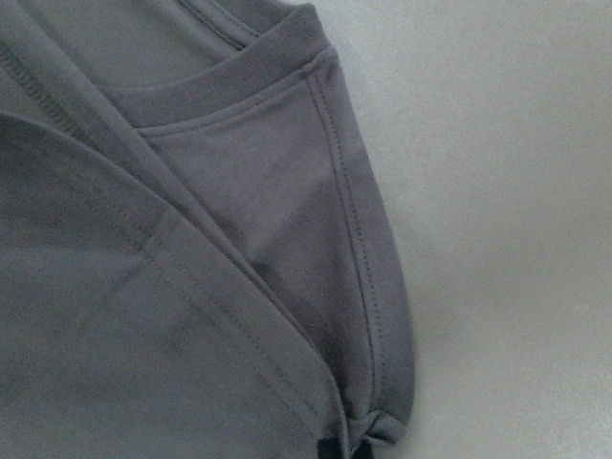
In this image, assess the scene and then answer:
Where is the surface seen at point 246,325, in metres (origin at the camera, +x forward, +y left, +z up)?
(0.169, 0.023, -0.037)

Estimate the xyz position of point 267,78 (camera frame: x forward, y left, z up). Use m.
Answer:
(0.175, 0.016, 0.059)

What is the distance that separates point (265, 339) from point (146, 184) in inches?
3.05

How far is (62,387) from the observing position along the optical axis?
0.171m

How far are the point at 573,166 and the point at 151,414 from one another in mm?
186

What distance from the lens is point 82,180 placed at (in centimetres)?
17.9

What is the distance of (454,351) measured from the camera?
0.538 feet

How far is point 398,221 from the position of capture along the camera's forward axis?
0.168m

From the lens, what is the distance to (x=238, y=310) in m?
0.169

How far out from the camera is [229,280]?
0.560 ft

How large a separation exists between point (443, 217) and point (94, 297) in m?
0.139

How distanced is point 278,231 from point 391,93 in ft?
0.227

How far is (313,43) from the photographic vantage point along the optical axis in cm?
17.2

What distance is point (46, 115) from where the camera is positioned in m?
0.179

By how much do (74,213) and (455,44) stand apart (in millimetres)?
167

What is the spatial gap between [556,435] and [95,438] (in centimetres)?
17.2

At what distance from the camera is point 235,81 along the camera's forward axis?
6.91 inches

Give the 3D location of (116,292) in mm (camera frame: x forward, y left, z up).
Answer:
(175, 76, -25)
